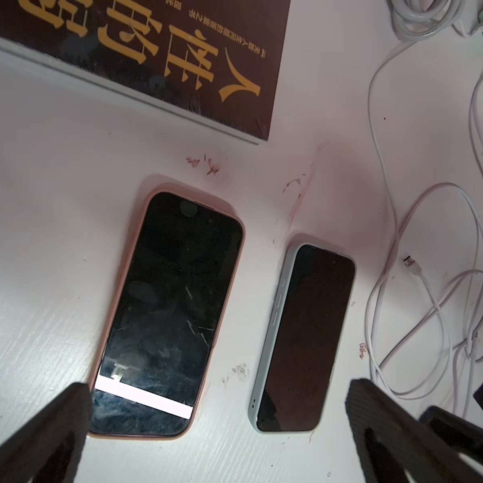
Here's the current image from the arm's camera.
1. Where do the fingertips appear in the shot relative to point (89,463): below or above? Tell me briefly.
In the shot, the fingertips are above point (89,463).
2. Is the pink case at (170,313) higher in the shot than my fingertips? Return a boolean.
True.
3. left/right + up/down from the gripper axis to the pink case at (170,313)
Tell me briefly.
Move the gripper 1.3 inches left and 1.5 inches down.
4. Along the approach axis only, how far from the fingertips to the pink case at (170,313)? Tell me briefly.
Still 3.2 inches.
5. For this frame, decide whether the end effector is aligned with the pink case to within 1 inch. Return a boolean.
false
